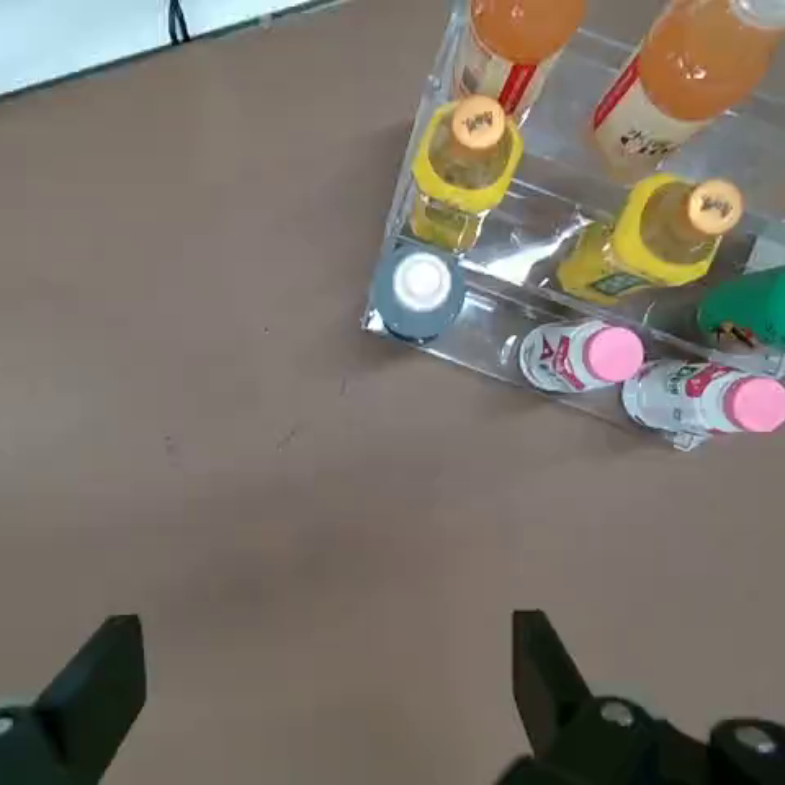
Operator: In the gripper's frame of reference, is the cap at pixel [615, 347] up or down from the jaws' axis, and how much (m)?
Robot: 0.054 m up.
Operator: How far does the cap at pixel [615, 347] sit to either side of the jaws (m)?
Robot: 0.182 m to the right.
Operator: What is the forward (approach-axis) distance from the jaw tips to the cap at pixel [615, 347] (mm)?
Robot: Approx. 299 mm.
